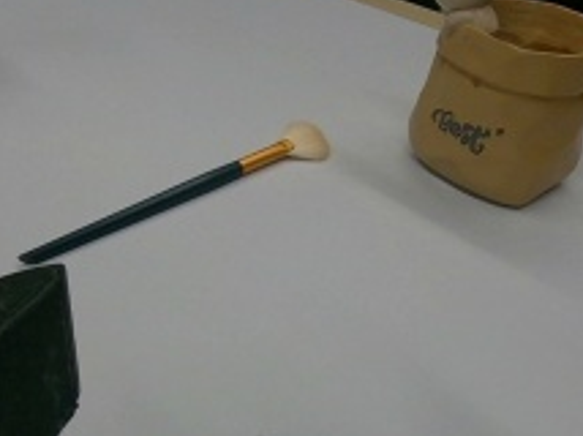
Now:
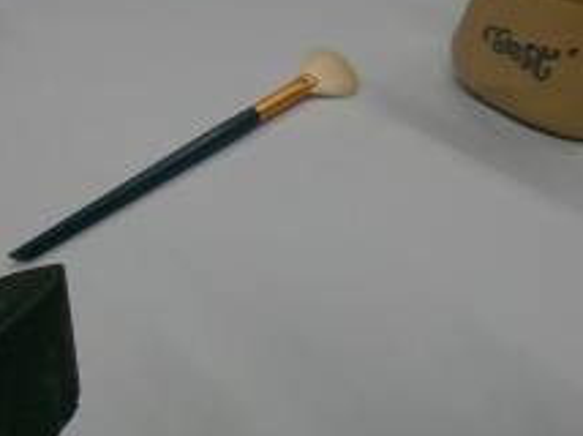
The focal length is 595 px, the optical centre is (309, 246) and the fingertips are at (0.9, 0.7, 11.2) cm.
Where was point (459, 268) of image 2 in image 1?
[399, 295]
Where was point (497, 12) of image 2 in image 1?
[442, 98]
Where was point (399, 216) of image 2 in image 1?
[352, 253]
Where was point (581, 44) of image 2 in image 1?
[506, 126]
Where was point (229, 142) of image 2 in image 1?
[215, 187]
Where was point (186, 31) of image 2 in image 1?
[187, 101]
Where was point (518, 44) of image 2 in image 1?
[459, 124]
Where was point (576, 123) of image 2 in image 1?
[506, 192]
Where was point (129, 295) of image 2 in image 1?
[117, 298]
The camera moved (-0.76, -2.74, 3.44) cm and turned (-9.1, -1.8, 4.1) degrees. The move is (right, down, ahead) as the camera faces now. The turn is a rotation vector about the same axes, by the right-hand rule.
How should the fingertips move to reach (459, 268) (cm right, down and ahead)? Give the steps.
Same point in image 1: (399, 295)
Lens distortion: small
Corrected for the turn = (399, 295) rotated by (9.1, 1.8, -4.1) degrees = (418, 193)
Parallax in y = 193 − 268 = -75 px
Pixels from centre = 193 − 246 = -53 px
Depth = (focal length × move down − pixels from centre × move ahead) ÷ parallax = (595 × (-2.74) − (-53) × 3.44) ÷ (-75) = (-1630.3 − (-182.32)) ÷ (-75) = -1447.98 ÷ (-75) = 19.3 cm
Right of the camera = (x − centre x) × depth ÷ focal length = (459 − 309) × 19.3 ÷ 595 = 4.9 cm
Down from the camera = (y − centre y) × depth ÷ focal length = (268 − 246) × 19.3 ÷ 595 = 0.7 cm
From the fingertips = (right, down, depth) − fingertips = (4.9, 0.7, 19.3) − (0.9, 0.7, 11.2) = (4.0, 0.0, 8.1) cm
Would the fingertips close on that exact spot? no
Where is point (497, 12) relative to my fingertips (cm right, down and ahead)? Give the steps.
Same point in image 1: (442, 98)
Lens distortion: small
Corrected for the turn = (442, 98) rotated by (9.1, 1.8, -4.1) degrees = (455, -20)
Parallax in x = 455 − 497 = -42 px
Pixels from centre = 455 − 309 = 146 px
Depth = (focal length × move right − pixels from centre × move ahead) ÷ parallax = (595 × (-0.76) − 146 × 3.44) ÷ (-42) = (-452.2 − 502.24) ÷ (-42) = -954.44 ÷ (-42) = 22.7 cm
Right of the camera = (x − centre x) × depth ÷ focal length = (497 − 309) × 22.7 ÷ 595 = 7.2 cm
Down from the camera = (y − centre y) × depth ÷ focal length = (12 − 246) × 22.7 ÷ 595 = -8.9 cm
From the fingertips = (right, down, depth) − fingertips = (7.2, -8.9, 22.7) − (0.9, 0.7, 11.2) = (6.3, -9.6, 11.5) cm
Would the fingertips close on that exact spot? no
